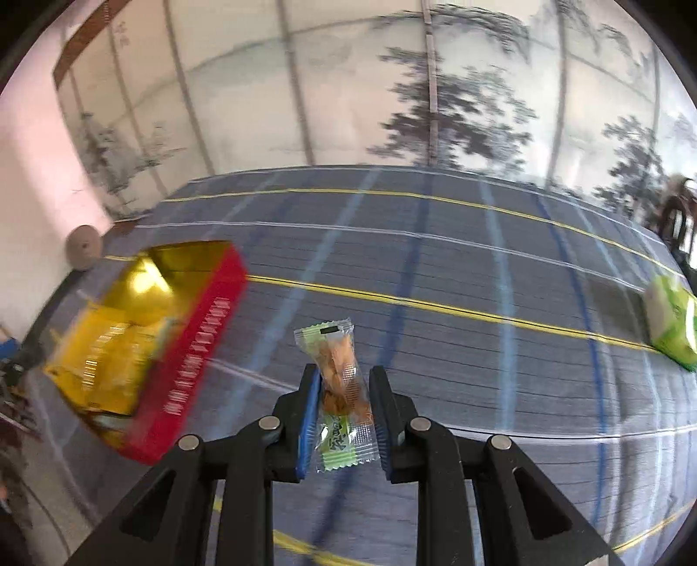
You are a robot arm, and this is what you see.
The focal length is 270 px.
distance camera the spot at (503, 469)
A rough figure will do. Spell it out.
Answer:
Fifty-two millimetres.
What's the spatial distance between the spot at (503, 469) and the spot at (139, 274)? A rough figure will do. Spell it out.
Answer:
Four hundred seven millimetres.
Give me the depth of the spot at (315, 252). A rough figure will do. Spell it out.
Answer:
Three hundred seven millimetres.
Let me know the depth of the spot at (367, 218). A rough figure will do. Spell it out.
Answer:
Three hundred forty-five millimetres.
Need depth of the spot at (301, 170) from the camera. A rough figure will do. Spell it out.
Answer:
Five hundred ten millimetres.
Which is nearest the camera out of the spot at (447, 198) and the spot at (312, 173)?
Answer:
The spot at (447, 198).
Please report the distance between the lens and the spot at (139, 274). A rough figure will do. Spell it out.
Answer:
Two hundred eighty-seven millimetres.
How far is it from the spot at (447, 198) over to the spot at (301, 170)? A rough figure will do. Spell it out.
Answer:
Three hundred eight millimetres.
